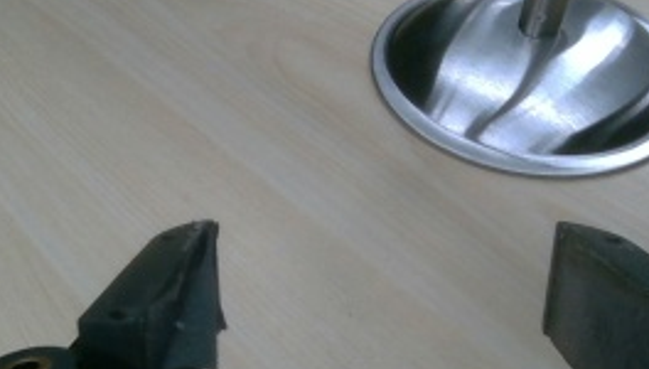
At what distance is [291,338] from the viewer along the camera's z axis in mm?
173

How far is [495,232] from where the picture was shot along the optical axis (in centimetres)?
19.5

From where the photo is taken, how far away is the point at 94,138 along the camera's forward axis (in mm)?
238

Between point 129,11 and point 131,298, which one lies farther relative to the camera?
point 129,11

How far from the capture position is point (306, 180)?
8.49 inches

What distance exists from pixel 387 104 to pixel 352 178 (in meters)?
0.045

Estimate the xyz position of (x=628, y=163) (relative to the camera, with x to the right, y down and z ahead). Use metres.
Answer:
(0.120, -0.008, 0.209)

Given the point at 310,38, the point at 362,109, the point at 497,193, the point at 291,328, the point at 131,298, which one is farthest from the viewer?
the point at 310,38

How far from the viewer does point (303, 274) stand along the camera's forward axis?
0.188 meters

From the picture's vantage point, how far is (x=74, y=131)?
242mm

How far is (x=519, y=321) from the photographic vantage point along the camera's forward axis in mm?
173

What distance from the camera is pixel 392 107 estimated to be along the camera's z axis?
23.6 centimetres

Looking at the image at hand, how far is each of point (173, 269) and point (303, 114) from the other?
0.551 feet

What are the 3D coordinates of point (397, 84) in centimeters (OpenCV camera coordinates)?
(3.3, -4.5, 24.4)

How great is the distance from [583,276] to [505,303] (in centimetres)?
9.4

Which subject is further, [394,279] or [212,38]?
[212,38]

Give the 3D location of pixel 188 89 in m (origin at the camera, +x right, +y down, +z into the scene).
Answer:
(-0.064, -0.044, 0.256)

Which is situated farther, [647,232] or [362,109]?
[362,109]

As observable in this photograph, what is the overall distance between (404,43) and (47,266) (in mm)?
183

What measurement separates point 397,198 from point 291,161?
47 millimetres

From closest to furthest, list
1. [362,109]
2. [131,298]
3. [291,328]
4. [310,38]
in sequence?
[131,298], [291,328], [362,109], [310,38]

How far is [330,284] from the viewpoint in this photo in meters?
0.185

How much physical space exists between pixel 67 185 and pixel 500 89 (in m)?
0.189
